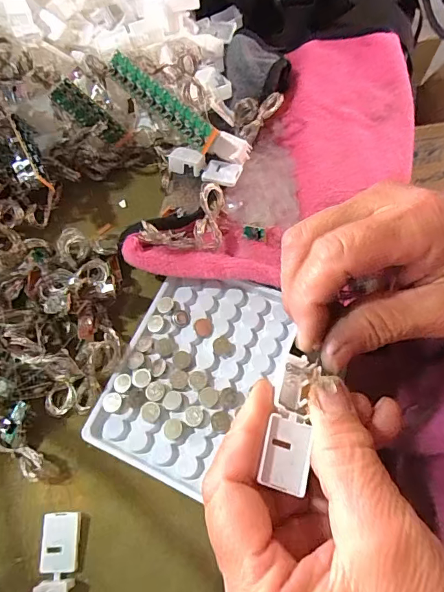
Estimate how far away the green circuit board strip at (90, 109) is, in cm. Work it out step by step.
Endpoints: (55, 86), (119, 141)
Physical span ~ 6.3 cm
Span in the image = sqrt((119 - 55)**2 + (141 - 86)**2) = 84 px
Focal length ~ 440 px
Distance from the camera = focal length * physical span / span in the image = 440 * 6.3 / 84 = 33.0 cm
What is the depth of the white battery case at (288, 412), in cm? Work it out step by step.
Endpoints: (306, 354), (278, 492)
Physical span ~ 6.0 cm
Span in the image = sqrt((306 - 278)**2 + (492 - 354)**2) = 141 px
Distance from the camera = focal length * physical span / span in the image = 440 * 6.0 / 141 = 18.7 cm
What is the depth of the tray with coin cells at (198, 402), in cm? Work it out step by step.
Endpoints: (254, 283), (147, 475)
Physical span ~ 13.5 cm
Span in the image = sqrt((254 - 147)**2 + (475 - 283)**2) = 220 px
Distance from the camera = focal length * physical span / span in the image = 440 * 13.5 / 220 = 27.0 cm
